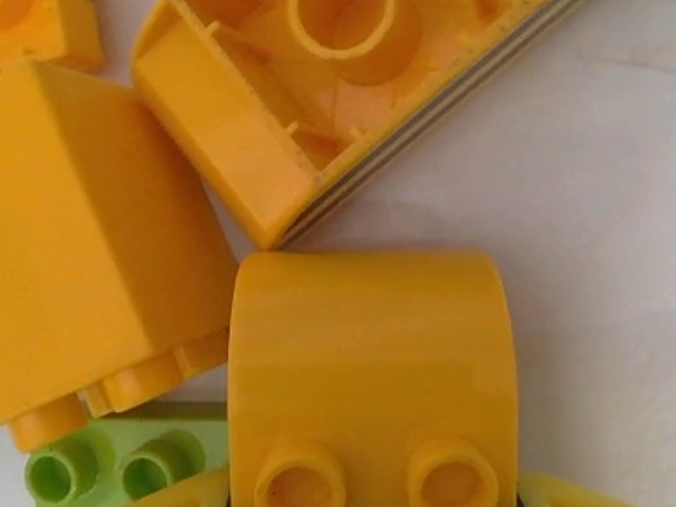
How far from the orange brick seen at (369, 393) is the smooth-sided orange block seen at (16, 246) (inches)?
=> 1.8 in
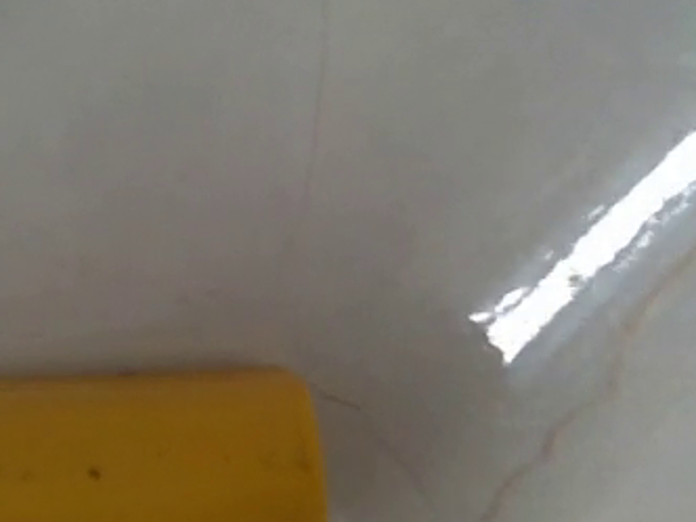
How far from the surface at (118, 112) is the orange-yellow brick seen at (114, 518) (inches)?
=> 2.0 in
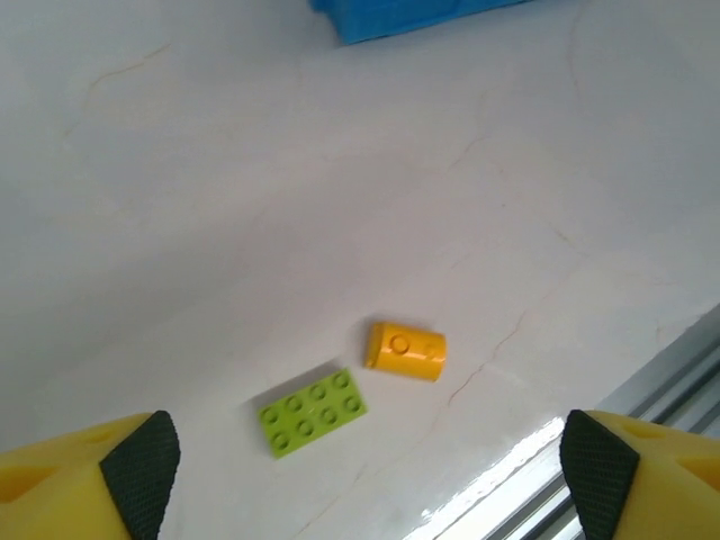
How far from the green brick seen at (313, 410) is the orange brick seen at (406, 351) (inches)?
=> 2.7 in
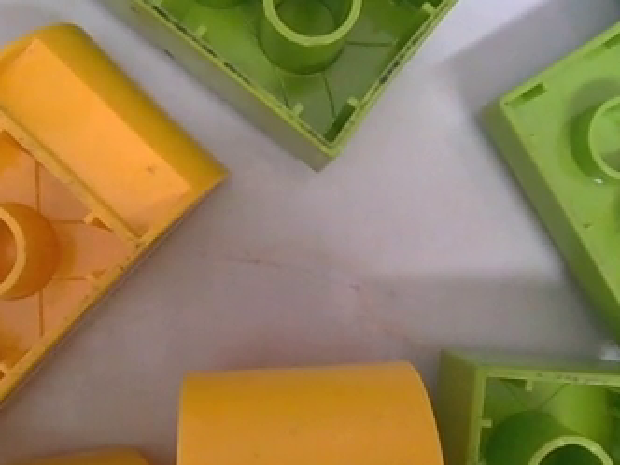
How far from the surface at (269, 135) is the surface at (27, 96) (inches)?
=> 1.5 in
